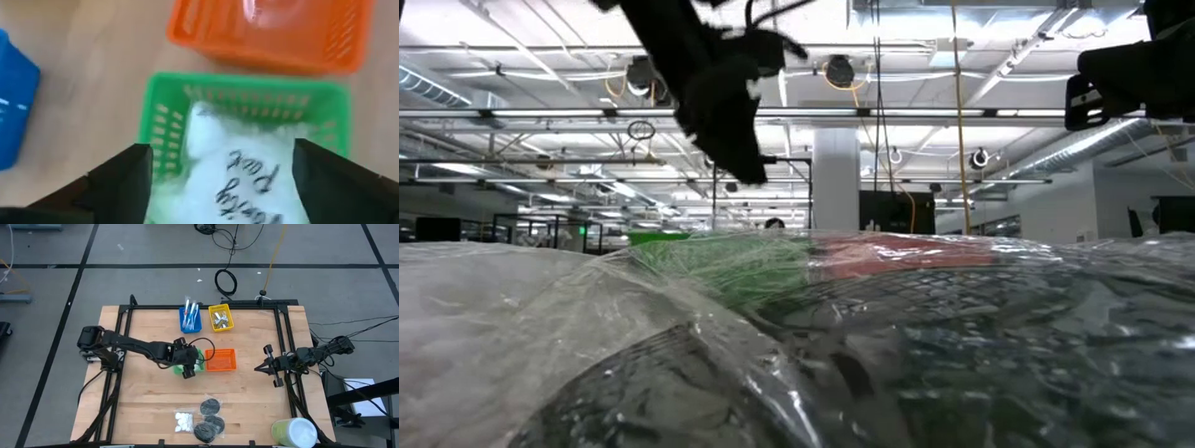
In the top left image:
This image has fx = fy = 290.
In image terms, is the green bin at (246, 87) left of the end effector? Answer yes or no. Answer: No.
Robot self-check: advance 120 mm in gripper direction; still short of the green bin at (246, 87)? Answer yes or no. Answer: No.
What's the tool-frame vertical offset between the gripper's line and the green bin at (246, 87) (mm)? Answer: In the gripper's frame, the green bin at (246, 87) sits relative to its pointing line, up or down, at 5 mm up.
